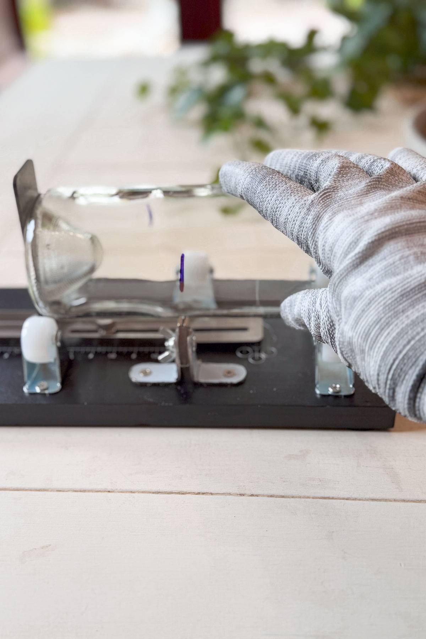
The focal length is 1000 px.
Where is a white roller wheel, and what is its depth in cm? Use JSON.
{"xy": [39, 339], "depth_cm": 58.3}
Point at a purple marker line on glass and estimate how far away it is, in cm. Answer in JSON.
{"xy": [181, 274], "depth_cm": 59.3}
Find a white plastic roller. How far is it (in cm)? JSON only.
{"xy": [196, 282], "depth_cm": 60.8}
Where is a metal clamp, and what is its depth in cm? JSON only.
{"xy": [185, 363], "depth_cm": 58.3}
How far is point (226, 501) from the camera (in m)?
0.537
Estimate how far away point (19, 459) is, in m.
0.569
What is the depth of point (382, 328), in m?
0.451
